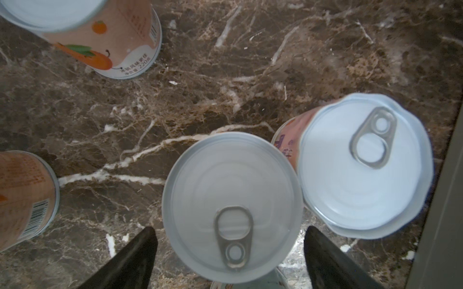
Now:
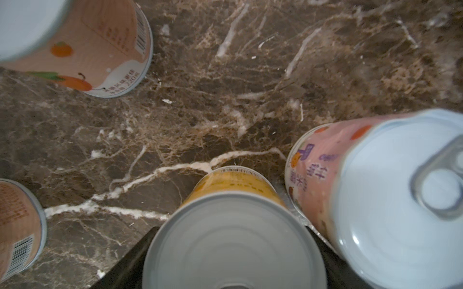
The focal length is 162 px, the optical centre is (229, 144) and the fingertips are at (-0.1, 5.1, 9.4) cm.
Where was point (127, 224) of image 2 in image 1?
[135, 190]
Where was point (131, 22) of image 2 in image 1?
[148, 13]
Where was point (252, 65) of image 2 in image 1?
[244, 54]
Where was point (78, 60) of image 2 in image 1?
[109, 38]
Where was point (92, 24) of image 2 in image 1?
[123, 9]
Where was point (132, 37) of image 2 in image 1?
[148, 26]
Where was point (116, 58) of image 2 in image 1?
[135, 41]
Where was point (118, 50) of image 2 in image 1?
[137, 35]
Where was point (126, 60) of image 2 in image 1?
[142, 44]
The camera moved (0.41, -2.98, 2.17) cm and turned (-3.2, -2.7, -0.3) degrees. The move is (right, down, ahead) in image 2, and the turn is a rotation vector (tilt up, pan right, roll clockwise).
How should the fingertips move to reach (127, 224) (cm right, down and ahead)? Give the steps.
In image 1: (135, 190)
Lens distortion: small
With the camera's turn undone = (135, 190) rotated by (3.2, 2.7, 0.3) degrees = (146, 179)
Shift in y = 179 - 224 = -45 px
Pixels from centre = 179 - 144 = 35 px
Depth = (focal length * move down - pixels from centre * move ahead) / shift = (162 * (-2.98) - 35 * 2.17) / (-45) = (-482.76 - 75.95) / (-45) = -558.71 / (-45) = 12.4 cm
Right of the camera ~ -7.8 cm
Down from the camera ~ 5.7 cm
From the fingertips = (right, down, depth) - fingertips = (-7.8, 5.7, 12.4) - (-0.1, 5.1, 9.4) = (-7.7, 0.6, 3.0) cm
Is that point where the fingertips would close? no
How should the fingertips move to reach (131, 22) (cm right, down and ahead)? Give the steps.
In image 1: (148, 13)
Lens distortion: small
With the camera's turn undone = (148, 13) rotated by (3.2, 2.7, 0.3) degrees = (154, 0)
Shift in x = 154 - 131 = 23 px
Pixels from centre = 154 - 229 = -75 px
Depth = (focal length * move right - pixels from centre * move ahead) / shift = (162 * 0.41 - (-75) * 2.17) / 23 = (66.42 - (-162.75)) / 23 = 229.17 / 23 = 10.0 cm
Right of the camera ~ -6.0 cm
Down from the camera ~ -7.1 cm
From the fingertips = (right, down, depth) - fingertips = (-6.0, -7.1, 10.0) - (-0.1, 5.1, 9.4) = (-5.9, -12.2, 0.6) cm
Is that point where the fingertips would close? no
